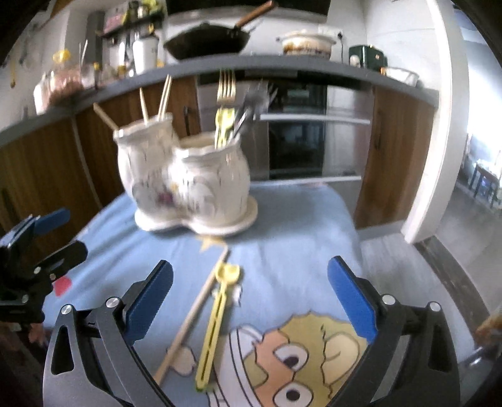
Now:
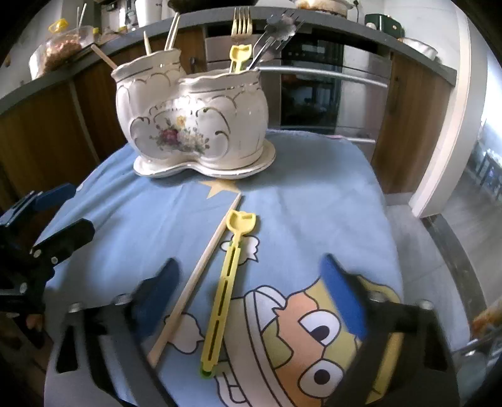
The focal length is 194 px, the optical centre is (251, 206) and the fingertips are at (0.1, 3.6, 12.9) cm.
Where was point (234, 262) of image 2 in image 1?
[222, 306]
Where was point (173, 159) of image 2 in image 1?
[169, 216]
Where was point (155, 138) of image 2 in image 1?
[154, 199]
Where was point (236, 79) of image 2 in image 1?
[219, 153]
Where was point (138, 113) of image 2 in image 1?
[138, 177]
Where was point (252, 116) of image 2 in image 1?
[234, 183]
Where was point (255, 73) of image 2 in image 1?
[235, 145]
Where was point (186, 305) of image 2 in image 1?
[183, 339]
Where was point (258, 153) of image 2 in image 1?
[242, 211]
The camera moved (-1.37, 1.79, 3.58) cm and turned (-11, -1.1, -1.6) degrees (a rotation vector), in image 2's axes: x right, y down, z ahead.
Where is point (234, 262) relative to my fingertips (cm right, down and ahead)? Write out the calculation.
Match in image 1: (222, 306)
Lens distortion: too large to triangulate
Estimated depth ≈ 13.7 cm
Right of the camera = (x - centre x) * depth / focal length = (234 - 251) * 13.7 / 194 = -1.2 cm
Down from the camera = (y - centre y) * depth / focal length = (262 - 206) * 13.7 / 194 = 4.0 cm
From the fingertips = (right, down, depth) - fingertips = (-1.2, 4.0, 13.7) - (0.1, 3.6, 12.9) = (-1.3, 0.4, 0.8) cm
Between the fingers? maybe
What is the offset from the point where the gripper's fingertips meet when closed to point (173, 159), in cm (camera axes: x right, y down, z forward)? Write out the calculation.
Match in image 1: (169, 216)
Lens distortion: too large to triangulate
Estimated depth ≈ 20.6 cm
Right of the camera ≈ -9.0 cm
Down from the camera ≈ -5.4 cm
From the fingertips = (right, down, depth) - fingertips = (-9.0, -5.4, 20.6) - (0.1, 3.6, 12.9) = (-9.1, -9.0, 7.7) cm
Between the fingers? no
